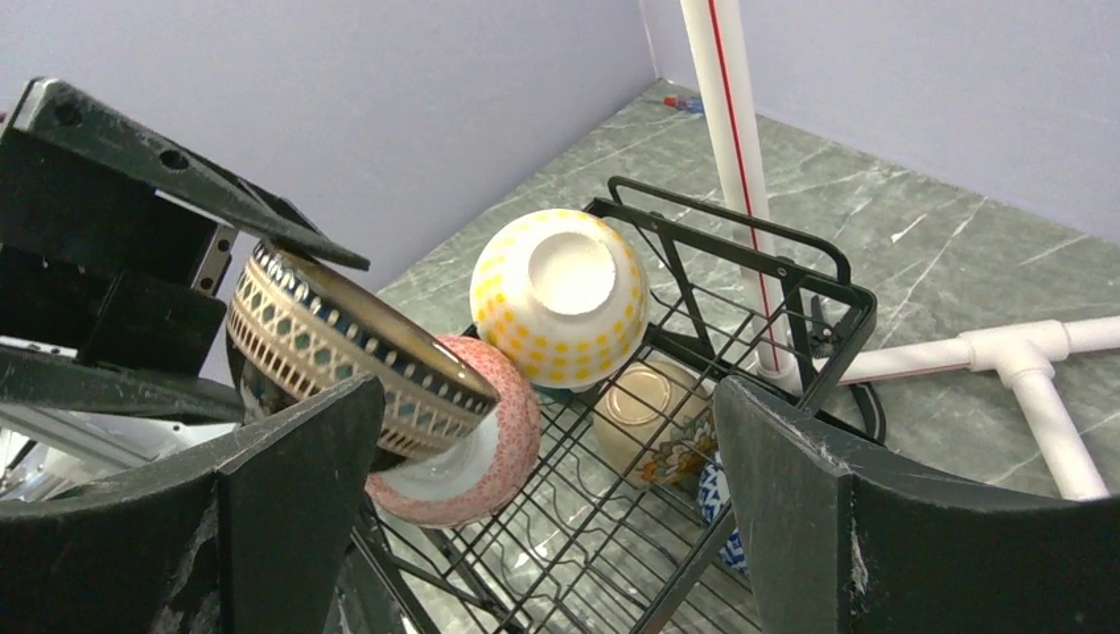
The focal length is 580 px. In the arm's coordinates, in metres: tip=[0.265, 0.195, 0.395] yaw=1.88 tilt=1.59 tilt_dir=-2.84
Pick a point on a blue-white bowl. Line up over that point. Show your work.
Blue-white bowl: pixel (316, 333)
Where the gripper would land: (677, 560)
Error right in the image ≈ -0.075 m
Error up in the image ≈ 0.030 m
Image right, in the arm's axes = (cos(yaw), sin(yaw)) = (cos(1.88), sin(1.88)) = (-0.304, 0.953)
Image up, in the arm's axes = (-sin(yaw), cos(yaw)) = (-0.953, -0.304)
Move = error right × image right + error up × image up = -0.075 × (-0.304, 0.953) + 0.030 × (-0.953, -0.304) = (-0.006, -0.081) m
Goal = tip + move = (0.265, 0.195) + (-0.006, -0.081) = (0.259, 0.114) m
Distance to move = √((-0.006)² + (-0.081)²) = 0.081 m
Already lined up (within 0.02 m)? 0.081 ≥ 0.02, so no
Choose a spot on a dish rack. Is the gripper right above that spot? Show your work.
Dish rack: pixel (616, 573)
Where the gripper would land: (677, 560)
Error right in the image ≈ -0.102 m
Error up in the image ≈ 0.076 m, after correcting for the viewing angle (in raw pixels, the point is below the landing spot)
Image right, in the arm's axes = (cos(yaw), sin(yaw)) = (cos(1.88), sin(1.88)) = (-0.304, 0.953)
Image up, in the arm's axes = (-sin(yaw), cos(yaw)) = (-0.953, -0.304)
Move = error right × image right + error up × image up = -0.102 × (-0.304, 0.953) + 0.076 × (-0.953, -0.304) = (-0.041, -0.120) m
Goal = tip + move = (0.265, 0.195) + (-0.041, -0.120) = (0.224, 0.075) m
Distance to move = √((-0.041)² + (-0.120)²) = 0.127 m
Lined up (within 0.02 m)? 0.127 ≥ 0.02, so no
